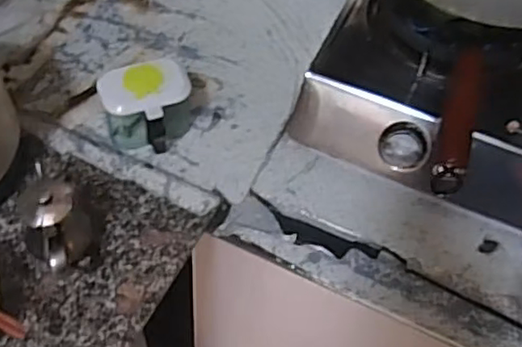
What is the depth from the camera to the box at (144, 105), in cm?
85.7
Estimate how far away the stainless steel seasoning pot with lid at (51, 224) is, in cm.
73.1
